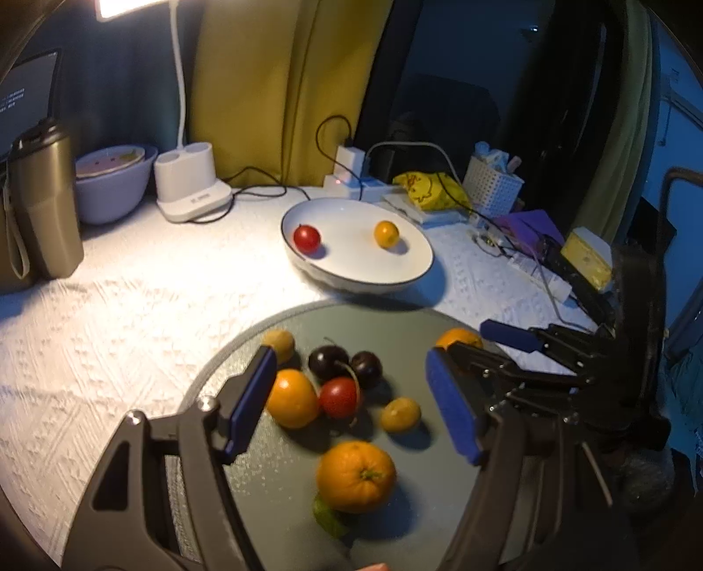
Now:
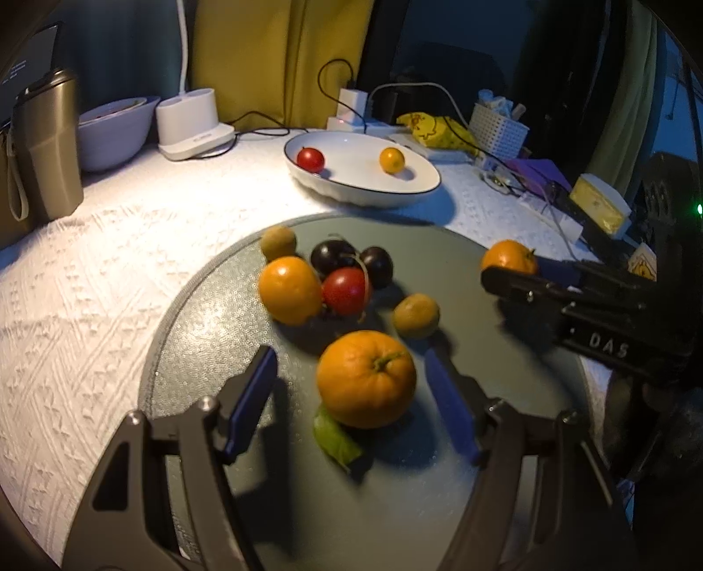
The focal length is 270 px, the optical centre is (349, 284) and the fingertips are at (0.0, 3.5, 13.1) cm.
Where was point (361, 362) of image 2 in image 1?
[351, 474]
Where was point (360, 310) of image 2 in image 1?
[352, 416]
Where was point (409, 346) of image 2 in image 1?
[394, 441]
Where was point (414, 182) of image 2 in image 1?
[407, 258]
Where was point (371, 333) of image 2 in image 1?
[360, 446]
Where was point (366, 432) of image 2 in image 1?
[355, 516]
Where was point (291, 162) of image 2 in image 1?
[287, 244]
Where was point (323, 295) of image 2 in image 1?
[319, 402]
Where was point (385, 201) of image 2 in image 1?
[378, 290]
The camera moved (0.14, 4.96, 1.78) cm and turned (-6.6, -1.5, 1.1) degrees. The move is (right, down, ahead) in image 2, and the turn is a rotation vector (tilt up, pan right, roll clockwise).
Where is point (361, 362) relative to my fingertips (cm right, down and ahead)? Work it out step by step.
In image 1: (351, 474)
Lens distortion: too large to triangulate
Depth by eye: about 10.0 cm
Right of the camera = (x - centre x) * depth / focal length = (361 - 349) * 10.0 / 270 = 0.4 cm
Down from the camera = (y - centre y) * depth / focal length = (362 - 284) * 10.0 / 270 = 2.9 cm
From the fingertips = (right, down, depth) - fingertips = (0.4, 2.9, 10.0) - (0.0, 3.5, 13.1) = (0.4, -0.6, -3.1) cm
Between the fingers? maybe
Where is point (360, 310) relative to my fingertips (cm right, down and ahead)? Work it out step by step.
In image 1: (352, 416)
Lens distortion: too large to triangulate
Depth by eye: about 14.7 cm
Right of the camera = (x - centre x) * depth / focal length = (360 - 349) * 14.7 / 270 = 0.6 cm
Down from the camera = (y - centre y) * depth / focal length = (310 - 284) * 14.7 / 270 = 1.4 cm
From the fingertips = (right, down, depth) - fingertips = (0.6, 1.4, 14.7) - (0.0, 3.5, 13.1) = (0.6, -2.1, 1.6) cm
Between the fingers? no
